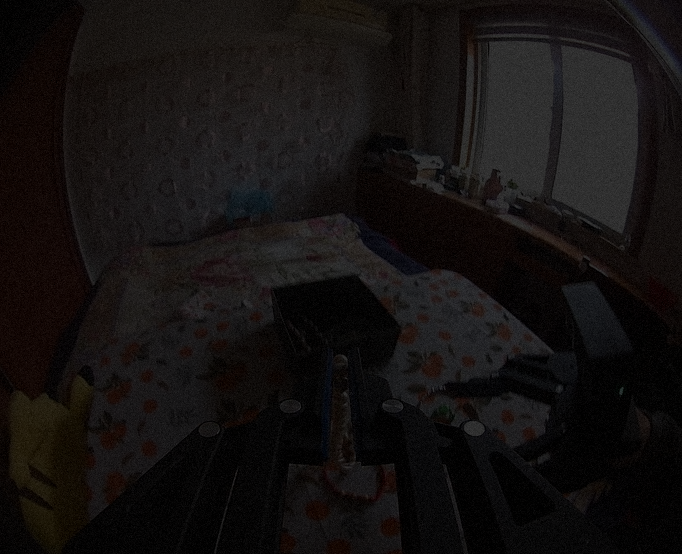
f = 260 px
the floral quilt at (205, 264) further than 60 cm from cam yes
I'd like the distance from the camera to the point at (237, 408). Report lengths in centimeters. 25.0 cm
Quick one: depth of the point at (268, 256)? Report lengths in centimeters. 115.7 cm
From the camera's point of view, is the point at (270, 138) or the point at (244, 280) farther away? the point at (270, 138)
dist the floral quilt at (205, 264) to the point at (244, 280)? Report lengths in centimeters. 27.6 cm
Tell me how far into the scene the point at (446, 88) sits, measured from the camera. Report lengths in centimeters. 151.2 cm
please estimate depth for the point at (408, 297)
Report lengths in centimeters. 44.9 cm
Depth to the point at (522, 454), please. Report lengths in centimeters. 11.3 cm
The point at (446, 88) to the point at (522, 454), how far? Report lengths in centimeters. 233.5 cm
